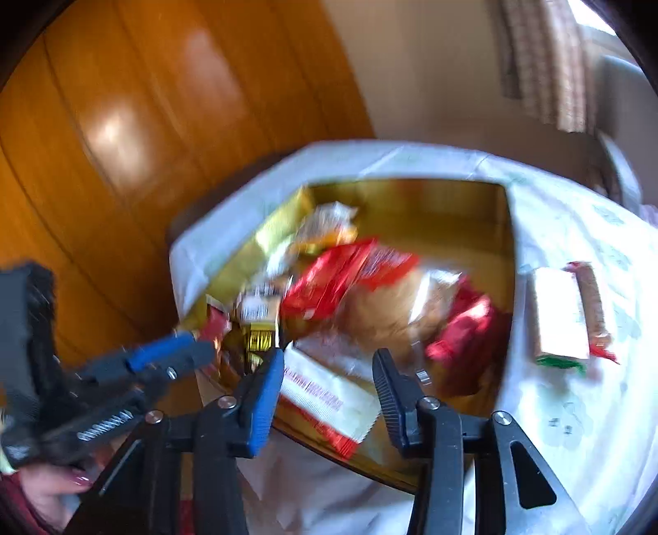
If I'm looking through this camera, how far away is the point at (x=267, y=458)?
15.4 centimeters
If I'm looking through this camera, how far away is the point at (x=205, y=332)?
22.3 centimeters
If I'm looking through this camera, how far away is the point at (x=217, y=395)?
21.1 centimeters
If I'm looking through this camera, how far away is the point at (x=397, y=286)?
15.7 centimeters
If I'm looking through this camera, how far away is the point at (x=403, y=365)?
13.3 centimeters
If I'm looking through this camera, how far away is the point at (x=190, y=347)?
14.2 centimeters
